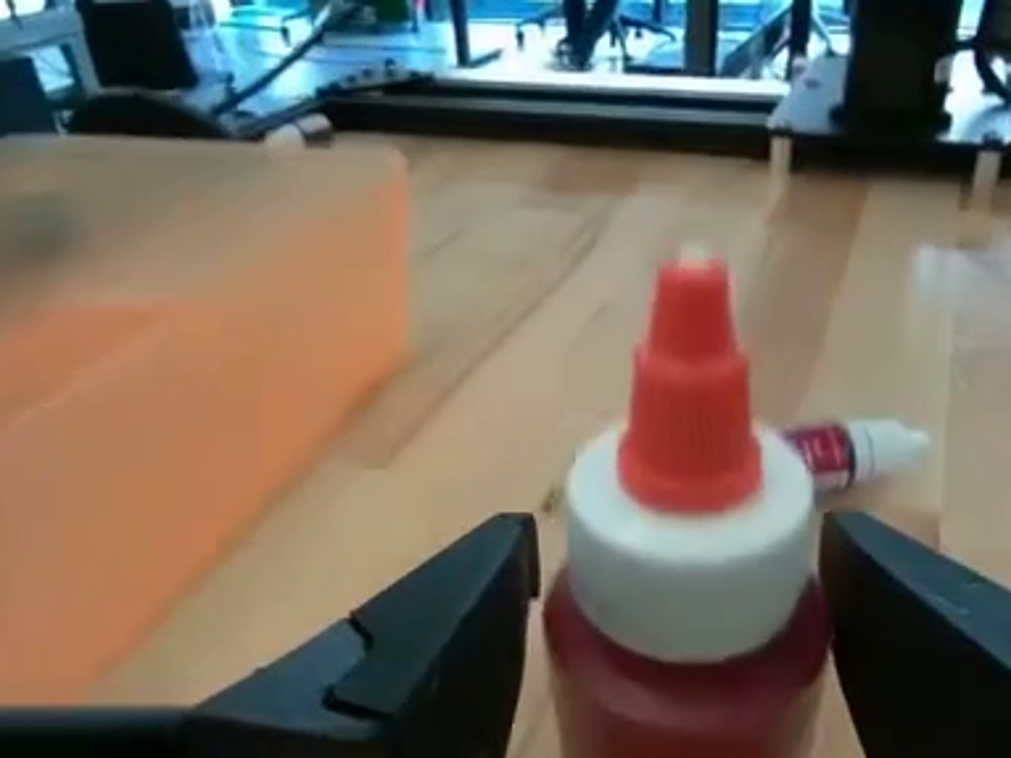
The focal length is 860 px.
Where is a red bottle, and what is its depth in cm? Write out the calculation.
Pixel: (687, 624)
Edges: (568, 565), (811, 565)
Apparent size = 811 - 568 = 243 px
Physical size ≈ 2.5 cm
Depth = focal length × physical size / apparent size = 860 × 2.5 / 243 = 8.8 cm
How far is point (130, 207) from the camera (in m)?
0.333
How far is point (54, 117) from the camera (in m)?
2.852
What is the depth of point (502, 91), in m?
0.586
